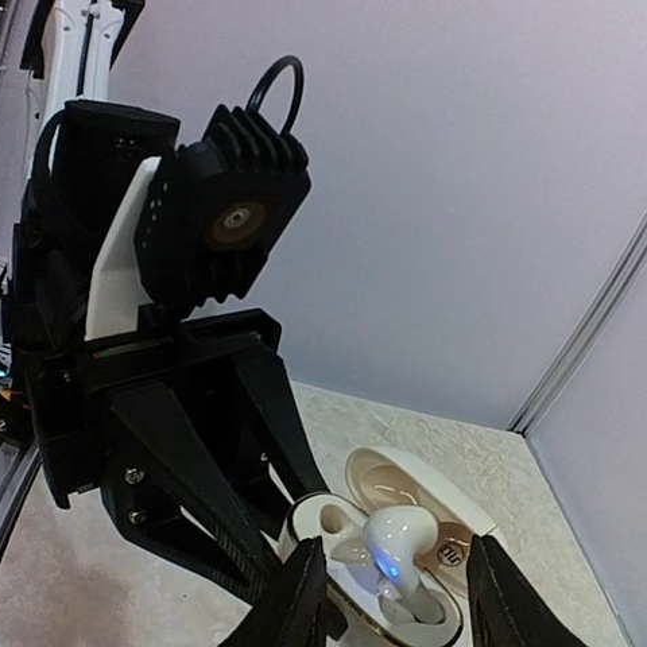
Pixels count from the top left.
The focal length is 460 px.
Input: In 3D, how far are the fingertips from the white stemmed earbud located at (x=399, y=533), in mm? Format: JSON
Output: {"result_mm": 6}
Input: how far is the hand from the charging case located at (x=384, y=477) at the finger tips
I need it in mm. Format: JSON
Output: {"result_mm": 25}
